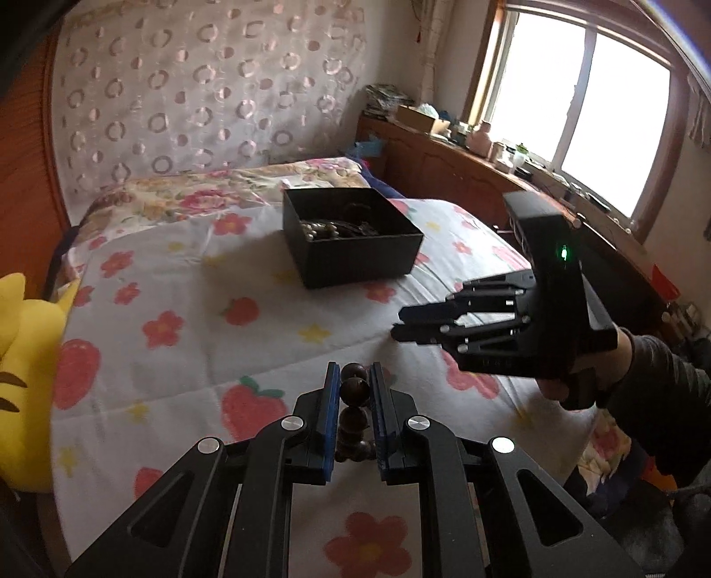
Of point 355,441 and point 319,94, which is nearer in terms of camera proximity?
point 355,441

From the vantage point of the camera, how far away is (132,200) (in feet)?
2.538

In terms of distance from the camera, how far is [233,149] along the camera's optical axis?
1620mm

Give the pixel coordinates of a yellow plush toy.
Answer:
(27, 356)

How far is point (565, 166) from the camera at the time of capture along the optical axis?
118.9cm

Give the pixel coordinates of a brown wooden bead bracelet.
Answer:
(354, 391)

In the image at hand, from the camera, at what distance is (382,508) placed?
14.0 cm

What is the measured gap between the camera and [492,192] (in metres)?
1.267

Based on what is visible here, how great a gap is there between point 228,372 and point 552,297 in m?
0.229

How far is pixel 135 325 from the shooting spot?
0.196 meters

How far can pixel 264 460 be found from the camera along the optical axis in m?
0.061

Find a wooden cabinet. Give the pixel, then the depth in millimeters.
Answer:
[467,174], 1357 millimeters

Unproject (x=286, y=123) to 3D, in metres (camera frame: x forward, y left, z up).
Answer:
(1.682, 0.515, 1.338)

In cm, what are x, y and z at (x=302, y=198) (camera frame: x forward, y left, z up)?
(32.3, 6.6, 13.1)

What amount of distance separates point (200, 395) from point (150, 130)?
198.7 cm

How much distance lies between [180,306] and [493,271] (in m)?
0.405

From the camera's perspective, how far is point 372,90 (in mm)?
1736

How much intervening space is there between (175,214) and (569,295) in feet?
3.450

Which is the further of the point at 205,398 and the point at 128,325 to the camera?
the point at 128,325

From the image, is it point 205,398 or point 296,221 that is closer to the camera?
point 205,398
